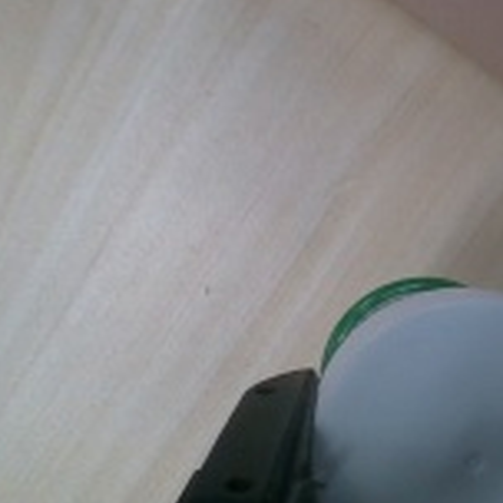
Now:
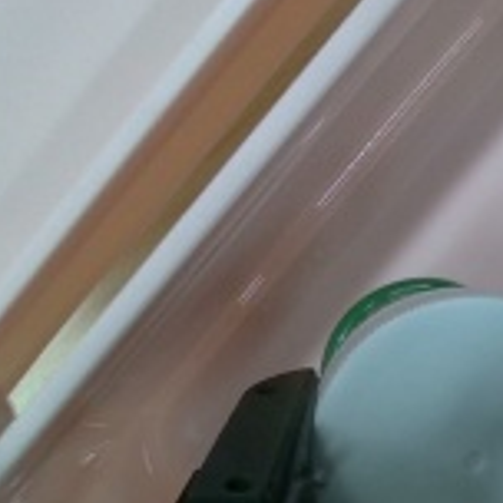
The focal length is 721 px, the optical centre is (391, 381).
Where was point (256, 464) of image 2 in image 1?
on the gripper
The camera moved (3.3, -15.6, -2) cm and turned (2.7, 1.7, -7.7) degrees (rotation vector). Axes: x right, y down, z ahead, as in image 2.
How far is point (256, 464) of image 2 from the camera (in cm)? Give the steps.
Match in image 1: it moves with the camera, so can't triangulate
Estimated depth ≈ 7.8 cm
